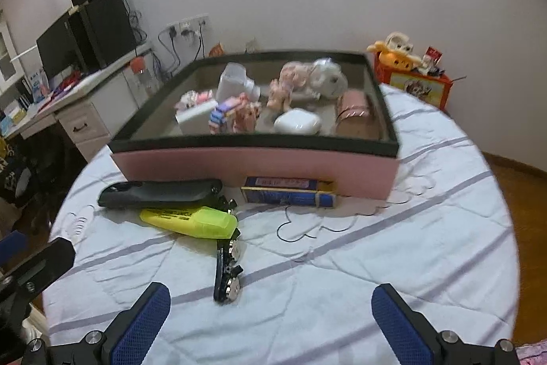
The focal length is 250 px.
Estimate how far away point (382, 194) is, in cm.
19.2
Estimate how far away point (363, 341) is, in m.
0.132
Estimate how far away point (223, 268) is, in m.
0.172
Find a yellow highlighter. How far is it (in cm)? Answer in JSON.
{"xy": [204, 223], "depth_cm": 18.0}
